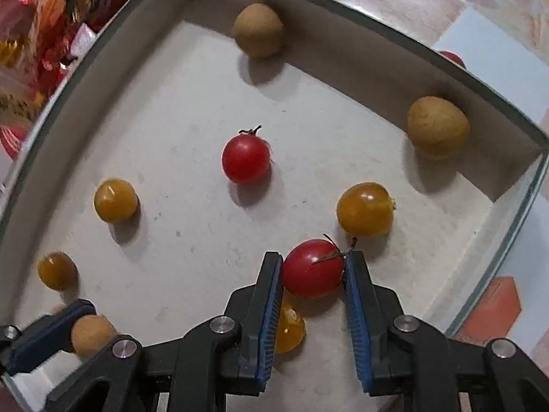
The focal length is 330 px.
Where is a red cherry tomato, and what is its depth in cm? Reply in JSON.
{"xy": [247, 153], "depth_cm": 12.5}
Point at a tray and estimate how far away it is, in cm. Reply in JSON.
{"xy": [156, 98], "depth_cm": 15.8}
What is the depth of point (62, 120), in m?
0.141
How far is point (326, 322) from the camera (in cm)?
12.5
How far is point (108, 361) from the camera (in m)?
0.057
